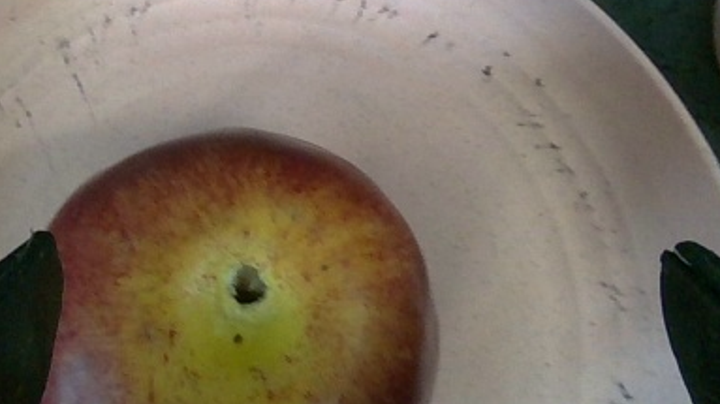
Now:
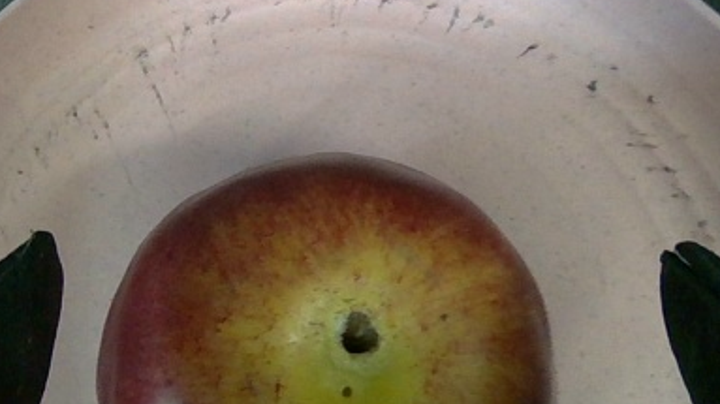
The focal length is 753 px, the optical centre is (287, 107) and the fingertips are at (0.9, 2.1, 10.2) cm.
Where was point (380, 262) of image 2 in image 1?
[267, 219]
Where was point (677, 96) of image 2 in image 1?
[562, 80]
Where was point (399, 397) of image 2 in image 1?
[283, 340]
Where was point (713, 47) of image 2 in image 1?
[591, 34]
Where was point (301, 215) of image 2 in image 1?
[196, 179]
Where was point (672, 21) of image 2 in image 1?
[557, 11]
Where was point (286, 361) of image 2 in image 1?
[180, 310]
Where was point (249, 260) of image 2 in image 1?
[147, 220]
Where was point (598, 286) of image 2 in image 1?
[490, 255]
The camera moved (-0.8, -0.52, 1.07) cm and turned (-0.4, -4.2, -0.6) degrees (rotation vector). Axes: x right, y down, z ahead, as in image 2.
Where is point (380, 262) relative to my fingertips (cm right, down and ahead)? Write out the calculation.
Match in image 1: (267, 219)
Lens distortion: small
Corrected for the turn = (267, 219) rotated by (0.4, 4.2, 0.6) degrees = (321, 214)
Shift in x = 321 - 380 = -59 px
Pixels from centre = 321 - 287 = 34 px
Depth = (focal length * move right - pixels from centre * move ahead) / shift = (753 * (-0.8) - 34 * 1.07) / (-59) = (-602.4 - 36.38) / (-59) = -638.78 / (-59) = 10.8 cm
Right of the camera = (x - centre x) * depth / focal length = (380 - 287) * 10.8 / 753 = 1.3 cm
Down from the camera = (y - centre y) * depth / focal length = (262 - 107) * 10.8 / 753 = 2.2 cm
Offset = (right, down, depth) - fingertips = (1.3, 2.2, 10.8) - (0.9, 2.1, 10.2) = (0.4, 0.1, 0.6) cm
Between the fingers? maybe
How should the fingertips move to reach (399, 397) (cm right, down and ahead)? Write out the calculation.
Match in image 1: (283, 340)
Lens distortion: small
Corrected for the turn = (283, 340) rotated by (0.4, 4.2, 0.6) degrees = (336, 335)
Shift in x = 336 - 399 = -63 px
Pixels from centre = 336 - 287 = 49 px
Depth = (focal length * move right - pixels from centre * move ahead) / shift = (753 * (-0.8) - 49 * 1.07) / (-63) = (-602.4 - 52.43) / (-63) = -654.83 / (-63) = 10.4 cm
Right of the camera = (x - centre x) * depth / focal length = (399 - 287) * 10.4 / 753 = 1.5 cm
Down from the camera = (y - centre y) * depth / focal length = (397 - 107) * 10.4 / 753 = 4.0 cm
Offset = (right, down, depth) - fingertips = (1.5, 4.0, 10.4) - (0.9, 2.1, 10.2) = (0.6, 1.9, 0.2) cm
Between the fingers? maybe
